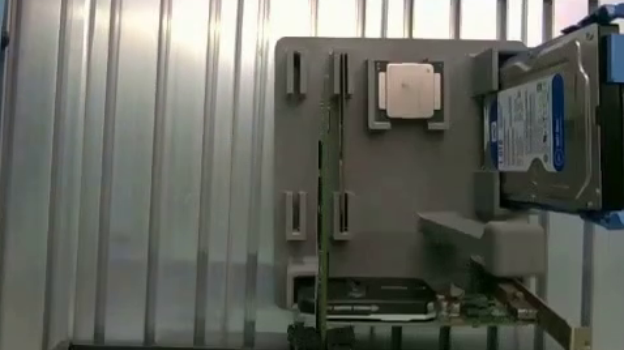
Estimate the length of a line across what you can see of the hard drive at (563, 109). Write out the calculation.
Physical size ≈ 10.3 cm
Edges: (559, 209), (566, 35)
Size in pixels = √((566 − 559)² + (209 − 35)²) = 174 px
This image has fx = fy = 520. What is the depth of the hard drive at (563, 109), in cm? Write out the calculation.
Depth = focal length × physical size ÷ size in pixels = 520 × 10.3 ÷ 174 = 30.8 cm
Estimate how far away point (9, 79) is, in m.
0.409
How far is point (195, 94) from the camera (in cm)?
41.5
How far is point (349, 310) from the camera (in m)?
0.336
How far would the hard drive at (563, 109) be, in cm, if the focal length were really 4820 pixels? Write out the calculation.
Depth = focal length × physical size ÷ size in pixels = 4820 × 10.3 ÷ 174 = 285.3 cm
